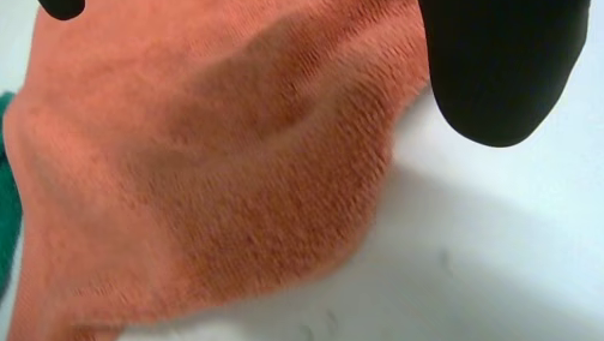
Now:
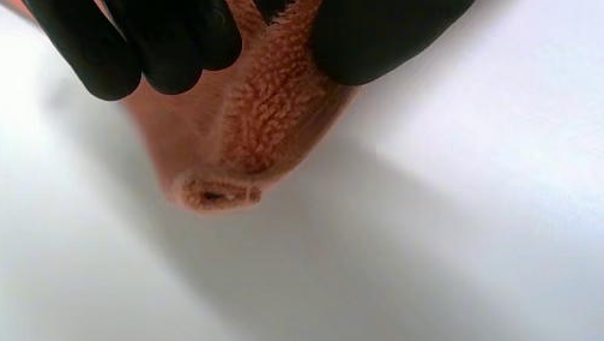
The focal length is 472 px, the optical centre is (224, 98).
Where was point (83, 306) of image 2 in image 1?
out of view
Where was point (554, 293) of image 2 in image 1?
out of view
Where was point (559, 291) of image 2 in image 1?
out of view
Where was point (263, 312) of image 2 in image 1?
out of view
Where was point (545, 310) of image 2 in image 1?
out of view
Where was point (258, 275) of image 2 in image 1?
out of view
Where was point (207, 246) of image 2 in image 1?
out of view
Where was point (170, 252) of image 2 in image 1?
out of view
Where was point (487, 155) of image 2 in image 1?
out of view
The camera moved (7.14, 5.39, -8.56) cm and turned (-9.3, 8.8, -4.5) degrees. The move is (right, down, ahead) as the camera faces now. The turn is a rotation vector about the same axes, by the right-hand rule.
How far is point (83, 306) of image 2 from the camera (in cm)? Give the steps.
In image 1: out of view, so can't triangulate
Estimated depth ≈ 20.7 cm
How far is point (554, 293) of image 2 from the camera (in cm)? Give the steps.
In image 1: out of view, so can't triangulate
Estimated depth ≈ 16.2 cm
